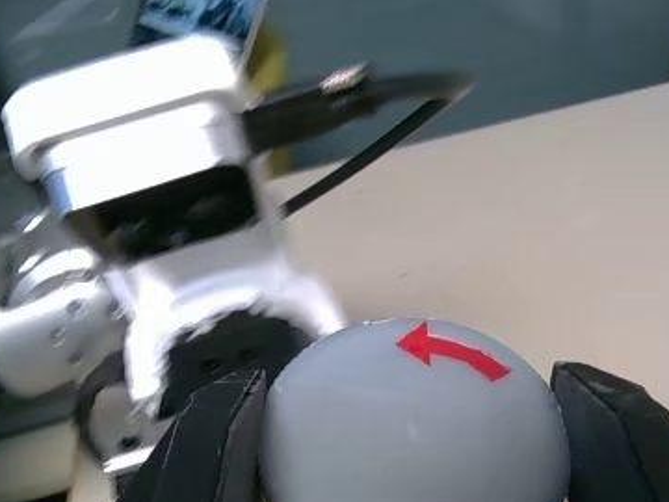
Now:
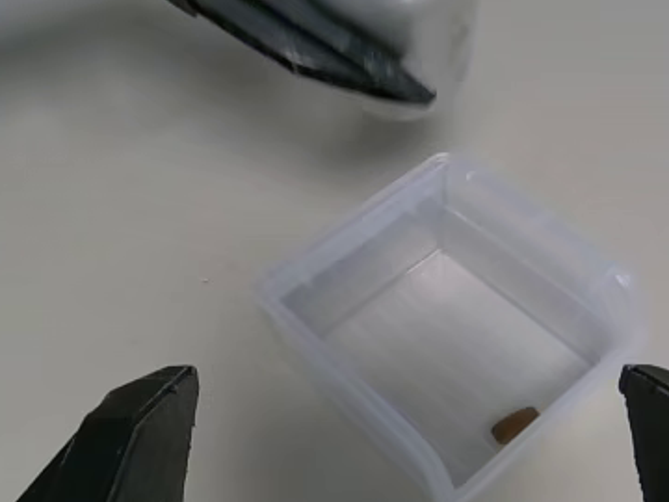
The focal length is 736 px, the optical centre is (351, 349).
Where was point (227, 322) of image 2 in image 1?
out of view
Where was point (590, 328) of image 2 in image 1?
out of view
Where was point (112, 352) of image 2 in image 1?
out of view
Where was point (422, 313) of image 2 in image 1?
out of view
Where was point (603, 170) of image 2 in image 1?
out of view
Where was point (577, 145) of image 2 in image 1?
out of view
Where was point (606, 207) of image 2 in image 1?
out of view
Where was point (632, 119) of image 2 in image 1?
out of view
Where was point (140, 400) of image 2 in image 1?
on the gripper
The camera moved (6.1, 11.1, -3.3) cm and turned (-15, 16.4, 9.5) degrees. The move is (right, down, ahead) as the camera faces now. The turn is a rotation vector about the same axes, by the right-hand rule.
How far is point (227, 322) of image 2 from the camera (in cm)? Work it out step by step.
Same point in image 1: out of view, so can't triangulate
Depth by eye ≈ 30.0 cm
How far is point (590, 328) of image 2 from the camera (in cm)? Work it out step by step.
Same point in image 1: out of view, so can't triangulate
Depth by eye ≈ 28.3 cm
